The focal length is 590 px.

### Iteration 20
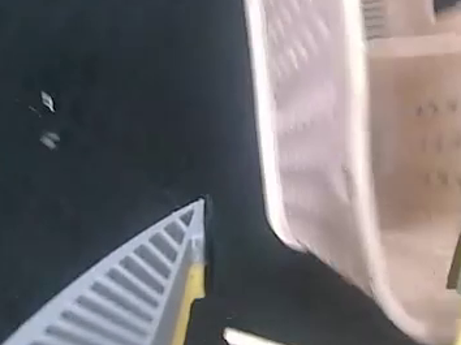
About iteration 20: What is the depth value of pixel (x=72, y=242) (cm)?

28.4 cm

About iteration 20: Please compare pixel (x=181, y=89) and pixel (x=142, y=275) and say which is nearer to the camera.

pixel (x=142, y=275)


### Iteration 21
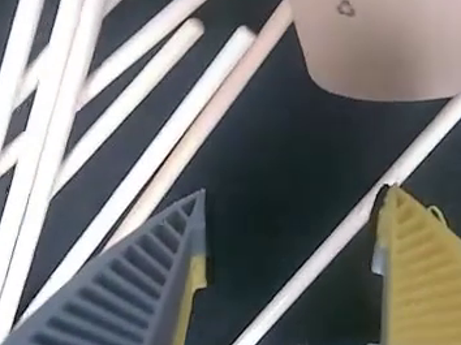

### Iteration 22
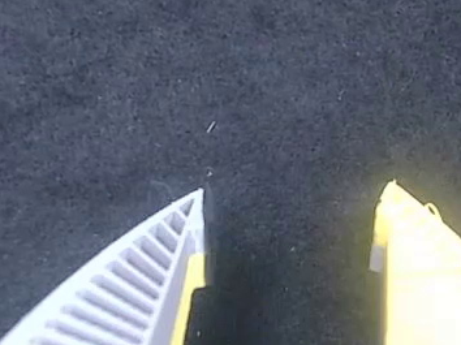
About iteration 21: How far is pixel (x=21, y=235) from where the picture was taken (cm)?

20.1 cm

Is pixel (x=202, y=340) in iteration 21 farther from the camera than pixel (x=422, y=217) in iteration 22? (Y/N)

Y


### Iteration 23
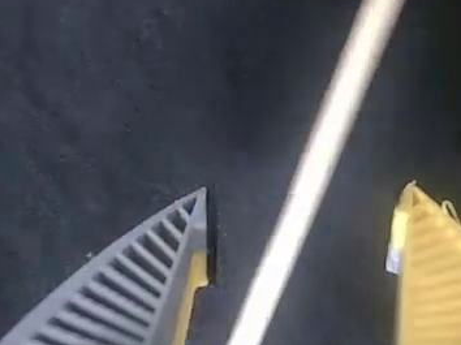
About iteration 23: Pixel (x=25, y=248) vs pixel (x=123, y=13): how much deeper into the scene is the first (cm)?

2.2 cm

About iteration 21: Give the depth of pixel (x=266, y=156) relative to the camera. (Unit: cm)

18.1 cm

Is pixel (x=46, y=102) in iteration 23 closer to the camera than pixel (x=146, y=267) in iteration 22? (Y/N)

N

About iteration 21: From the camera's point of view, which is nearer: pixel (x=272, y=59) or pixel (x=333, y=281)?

pixel (x=272, y=59)

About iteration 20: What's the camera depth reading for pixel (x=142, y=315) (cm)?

9.7 cm

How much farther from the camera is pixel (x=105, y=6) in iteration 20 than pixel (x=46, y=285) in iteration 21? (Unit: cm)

7.2 cm

